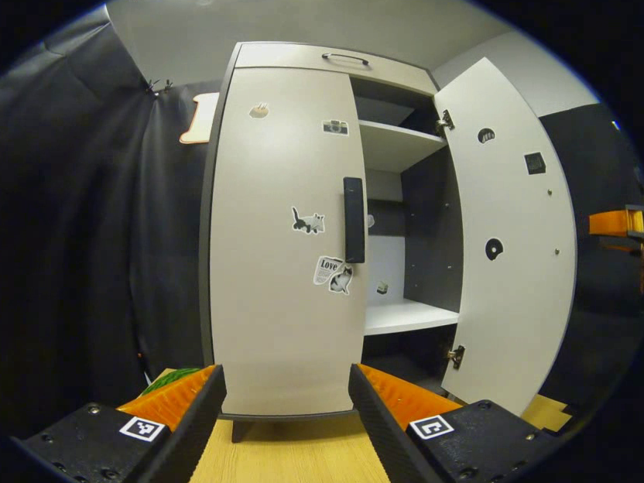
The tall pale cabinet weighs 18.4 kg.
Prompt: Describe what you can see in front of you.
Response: A tall pale cabinet with stickers on it stands on a wooden surface against dark hangings, with its right door open to show shelves and orange-tipped gripper fingers in the foreground.

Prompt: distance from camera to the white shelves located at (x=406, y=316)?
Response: Its depth is about 48.6 centimetres.

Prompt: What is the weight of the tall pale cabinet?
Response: The tall pale cabinet weighs 18.4 kg.

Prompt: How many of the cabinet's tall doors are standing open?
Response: One tall door is standing open.

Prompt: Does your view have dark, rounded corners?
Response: Yes, the corners of the image are dark and curved, as with a wide-angle lens.

